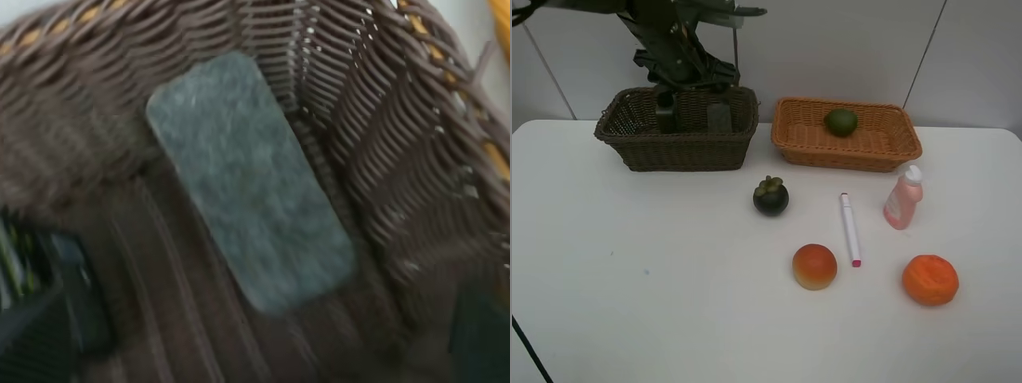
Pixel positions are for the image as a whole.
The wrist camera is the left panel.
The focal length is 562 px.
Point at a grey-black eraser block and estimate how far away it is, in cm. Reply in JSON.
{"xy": [251, 178], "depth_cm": 27.1}
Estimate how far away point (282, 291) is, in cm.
26.1
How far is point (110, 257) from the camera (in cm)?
28.9
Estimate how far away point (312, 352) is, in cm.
27.2
